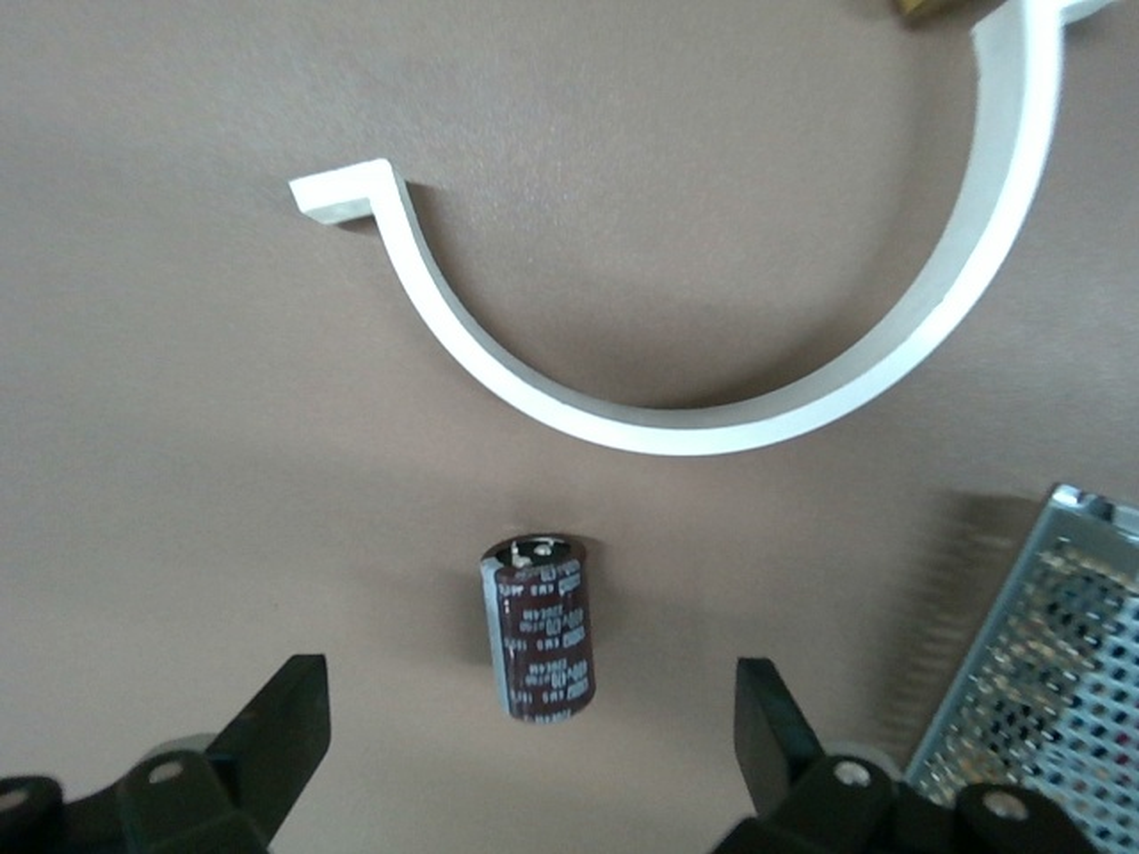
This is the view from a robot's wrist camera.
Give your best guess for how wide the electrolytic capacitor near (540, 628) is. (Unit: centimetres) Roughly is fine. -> Approx. 3 centimetres.
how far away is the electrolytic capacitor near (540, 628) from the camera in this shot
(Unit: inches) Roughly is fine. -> Approx. 7 inches.
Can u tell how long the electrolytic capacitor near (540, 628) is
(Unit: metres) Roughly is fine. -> Approx. 0.05 metres.
